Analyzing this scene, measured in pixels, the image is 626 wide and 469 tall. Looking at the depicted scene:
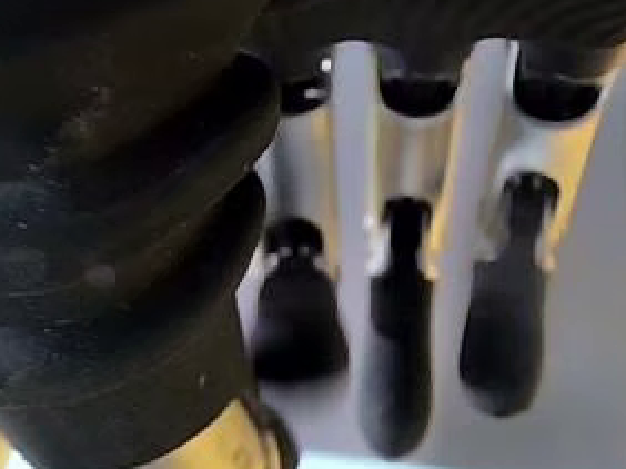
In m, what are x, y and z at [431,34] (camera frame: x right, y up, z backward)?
(0.017, 0.028, -0.097)

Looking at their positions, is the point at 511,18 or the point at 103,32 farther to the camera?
the point at 511,18

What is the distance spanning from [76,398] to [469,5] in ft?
0.232

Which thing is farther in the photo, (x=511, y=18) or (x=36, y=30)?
(x=511, y=18)

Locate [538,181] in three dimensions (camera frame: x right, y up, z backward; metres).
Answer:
(0.046, 0.011, -0.139)

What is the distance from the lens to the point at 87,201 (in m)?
0.062

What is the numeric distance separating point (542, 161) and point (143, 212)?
0.094 meters

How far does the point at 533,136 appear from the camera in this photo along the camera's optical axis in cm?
13.3

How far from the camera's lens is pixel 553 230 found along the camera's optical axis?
5.64 inches

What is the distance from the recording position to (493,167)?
0.140 m

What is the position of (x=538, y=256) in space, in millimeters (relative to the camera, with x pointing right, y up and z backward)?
(48, -5, -143)

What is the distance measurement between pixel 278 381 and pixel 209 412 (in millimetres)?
42

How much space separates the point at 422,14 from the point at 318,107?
37 millimetres

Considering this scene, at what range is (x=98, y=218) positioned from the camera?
6.3cm

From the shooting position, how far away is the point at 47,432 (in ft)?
0.279

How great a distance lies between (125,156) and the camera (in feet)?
0.206

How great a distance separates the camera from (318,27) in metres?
0.095

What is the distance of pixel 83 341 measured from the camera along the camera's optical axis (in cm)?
7.5
